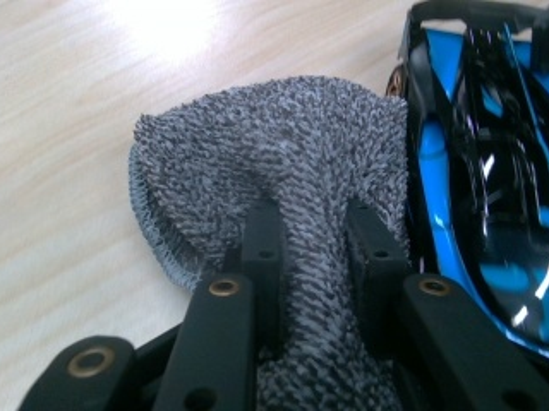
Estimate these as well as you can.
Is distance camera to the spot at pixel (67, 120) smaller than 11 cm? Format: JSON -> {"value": false}
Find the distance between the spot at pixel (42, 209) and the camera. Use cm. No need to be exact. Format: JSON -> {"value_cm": 13}
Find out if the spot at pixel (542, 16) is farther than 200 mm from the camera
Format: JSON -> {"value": false}
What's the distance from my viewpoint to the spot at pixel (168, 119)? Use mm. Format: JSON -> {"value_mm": 97}
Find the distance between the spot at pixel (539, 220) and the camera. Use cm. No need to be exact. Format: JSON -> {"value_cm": 10}
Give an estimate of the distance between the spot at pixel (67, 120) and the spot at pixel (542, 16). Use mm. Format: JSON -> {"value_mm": 173}
